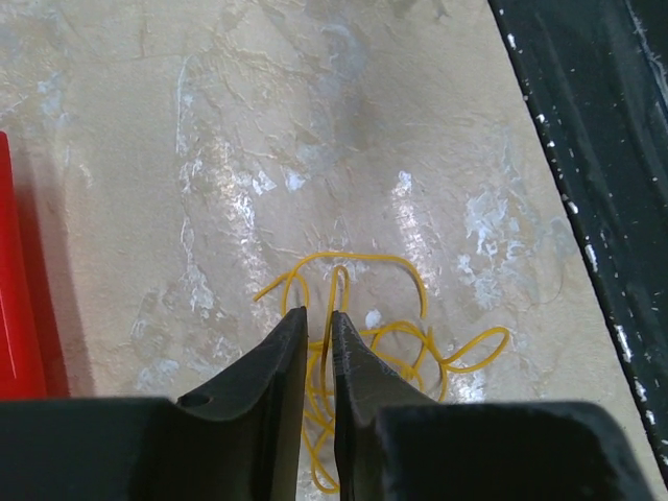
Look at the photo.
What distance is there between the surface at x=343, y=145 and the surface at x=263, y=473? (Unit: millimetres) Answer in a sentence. The distance separating the surface at x=343, y=145 and the surface at x=263, y=473 is roughly 164 millimetres.
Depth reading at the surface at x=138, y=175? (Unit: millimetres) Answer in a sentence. The surface at x=138, y=175 lies at roughly 198 millimetres from the camera.
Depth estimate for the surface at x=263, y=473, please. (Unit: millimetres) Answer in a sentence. From the viewpoint of this photo, the surface at x=263, y=473 is 63 millimetres away.
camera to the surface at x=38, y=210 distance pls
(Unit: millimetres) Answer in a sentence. Looking through the camera, the surface at x=38, y=210 is about 195 millimetres away.
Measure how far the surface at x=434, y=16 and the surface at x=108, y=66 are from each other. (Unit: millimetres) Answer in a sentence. From the surface at x=434, y=16 to the surface at x=108, y=66 it is 168 millimetres.
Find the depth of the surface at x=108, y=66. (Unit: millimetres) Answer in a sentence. The surface at x=108, y=66 appears at a camera distance of 202 millimetres.
